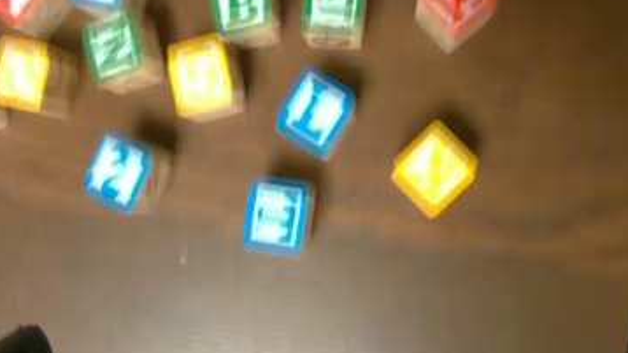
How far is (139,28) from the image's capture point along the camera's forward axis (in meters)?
0.305

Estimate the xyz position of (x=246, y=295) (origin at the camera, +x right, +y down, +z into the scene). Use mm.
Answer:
(-37, 66, 321)

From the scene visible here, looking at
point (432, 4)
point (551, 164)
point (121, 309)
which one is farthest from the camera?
point (121, 309)

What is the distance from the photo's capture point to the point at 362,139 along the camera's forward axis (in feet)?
1.033

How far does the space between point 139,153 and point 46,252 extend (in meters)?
0.094

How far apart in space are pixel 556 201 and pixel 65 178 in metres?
0.278

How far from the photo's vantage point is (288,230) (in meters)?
0.288

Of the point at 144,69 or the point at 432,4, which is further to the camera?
the point at 144,69

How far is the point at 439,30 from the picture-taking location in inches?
11.48

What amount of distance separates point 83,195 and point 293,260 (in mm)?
129

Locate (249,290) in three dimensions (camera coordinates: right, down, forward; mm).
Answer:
(-35, 63, 321)

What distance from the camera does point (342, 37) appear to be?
0.292 meters

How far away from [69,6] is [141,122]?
0.083m

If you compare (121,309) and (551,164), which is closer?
(551,164)

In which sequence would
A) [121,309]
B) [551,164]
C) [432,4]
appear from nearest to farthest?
[432,4] < [551,164] < [121,309]

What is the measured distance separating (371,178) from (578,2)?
14.8 cm

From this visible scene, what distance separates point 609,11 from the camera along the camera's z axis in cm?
30.0

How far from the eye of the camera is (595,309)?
0.977 feet

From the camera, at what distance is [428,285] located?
1.012 ft

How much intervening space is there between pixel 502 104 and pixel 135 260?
223 mm

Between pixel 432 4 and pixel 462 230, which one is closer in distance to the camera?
pixel 432 4

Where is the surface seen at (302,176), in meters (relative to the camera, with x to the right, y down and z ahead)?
(-0.006, 0.000, 0.318)

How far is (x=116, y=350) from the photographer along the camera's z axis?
0.330 metres
